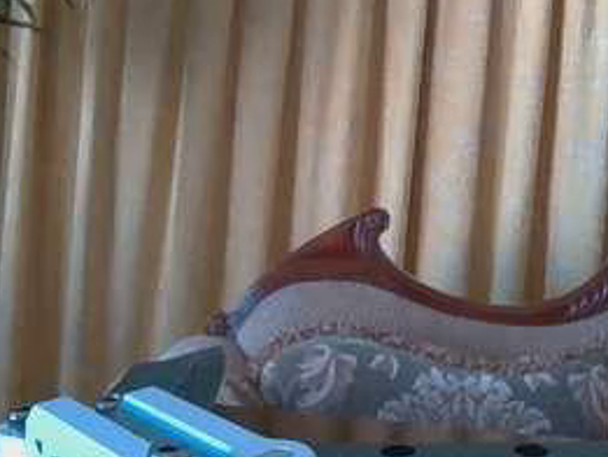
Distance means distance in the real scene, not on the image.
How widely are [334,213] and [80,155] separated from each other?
72.8 cm

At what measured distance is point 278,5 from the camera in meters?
2.53

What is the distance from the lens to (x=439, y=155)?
249.7 centimetres

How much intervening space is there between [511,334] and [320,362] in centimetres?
43.1

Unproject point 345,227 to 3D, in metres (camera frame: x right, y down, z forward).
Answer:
(0.095, -0.005, 2.025)

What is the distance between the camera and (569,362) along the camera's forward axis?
1.77 metres

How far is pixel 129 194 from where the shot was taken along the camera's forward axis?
264.3 centimetres

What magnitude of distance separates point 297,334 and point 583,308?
0.63 metres

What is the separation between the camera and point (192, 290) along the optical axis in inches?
105.08

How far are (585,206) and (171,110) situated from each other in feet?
3.87

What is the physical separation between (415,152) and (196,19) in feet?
2.34

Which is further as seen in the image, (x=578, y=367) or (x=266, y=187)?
(x=266, y=187)

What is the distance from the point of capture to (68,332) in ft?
8.75

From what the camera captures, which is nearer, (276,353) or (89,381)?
(276,353)

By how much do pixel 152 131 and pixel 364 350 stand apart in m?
1.12

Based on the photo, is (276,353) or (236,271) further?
(236,271)

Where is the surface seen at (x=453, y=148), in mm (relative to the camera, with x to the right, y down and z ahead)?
(410, -221, 2484)

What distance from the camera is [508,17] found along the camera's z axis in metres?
2.44

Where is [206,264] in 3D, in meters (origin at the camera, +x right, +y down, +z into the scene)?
(-0.271, 0.098, 2.657)

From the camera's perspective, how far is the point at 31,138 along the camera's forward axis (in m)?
2.64

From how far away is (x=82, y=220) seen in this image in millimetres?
2627
